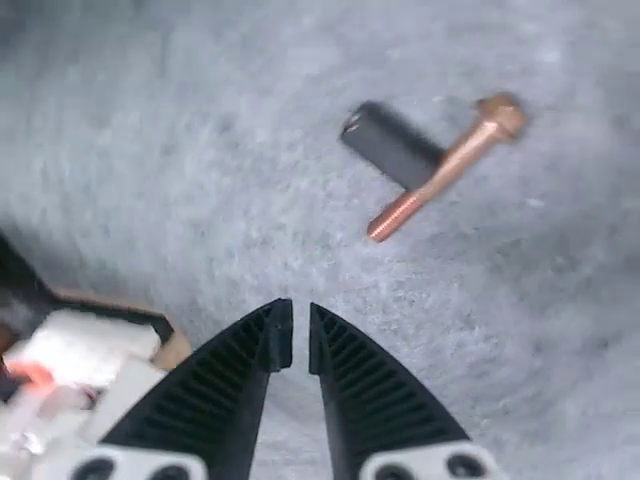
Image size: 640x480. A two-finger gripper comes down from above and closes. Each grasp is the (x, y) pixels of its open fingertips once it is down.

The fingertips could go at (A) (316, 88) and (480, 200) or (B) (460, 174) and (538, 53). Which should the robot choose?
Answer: A

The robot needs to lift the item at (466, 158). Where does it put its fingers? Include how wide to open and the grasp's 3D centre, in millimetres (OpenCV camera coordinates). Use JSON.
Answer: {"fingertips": [[337, 86], [463, 199]], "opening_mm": 68, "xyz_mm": [29, -37, 175]}

